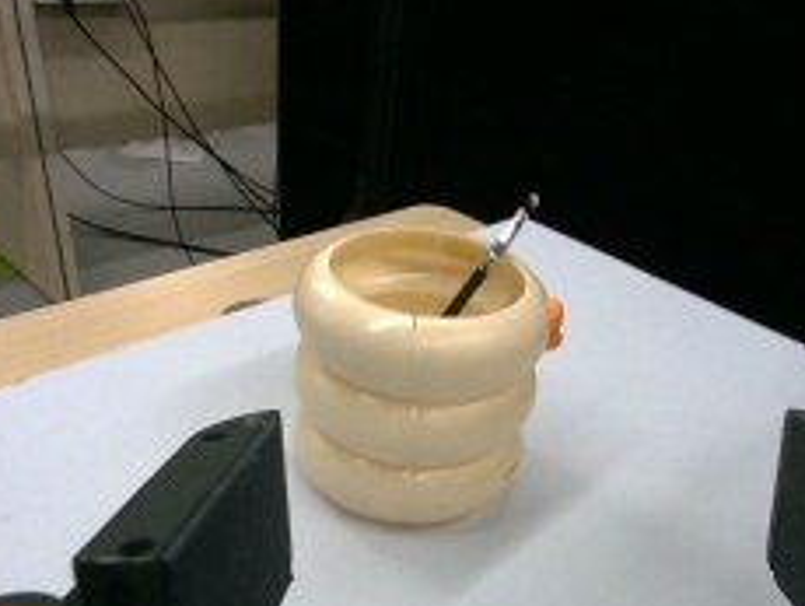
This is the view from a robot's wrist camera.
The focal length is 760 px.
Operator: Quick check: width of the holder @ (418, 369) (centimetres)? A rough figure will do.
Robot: roughly 9 cm
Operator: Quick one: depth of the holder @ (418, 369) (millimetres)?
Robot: roughly 270 mm
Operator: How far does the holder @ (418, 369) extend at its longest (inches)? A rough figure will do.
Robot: roughly 5 in
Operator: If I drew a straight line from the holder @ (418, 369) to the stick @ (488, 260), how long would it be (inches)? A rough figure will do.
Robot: roughly 3 in
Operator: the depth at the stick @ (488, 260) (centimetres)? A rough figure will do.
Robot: roughly 32 cm
